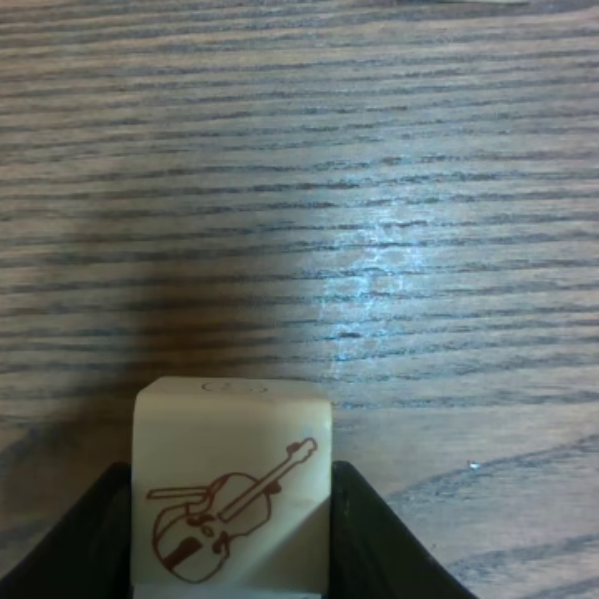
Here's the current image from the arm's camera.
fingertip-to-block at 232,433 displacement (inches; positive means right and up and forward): +0.1, +0.7, -0.2
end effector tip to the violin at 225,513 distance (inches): 0.5
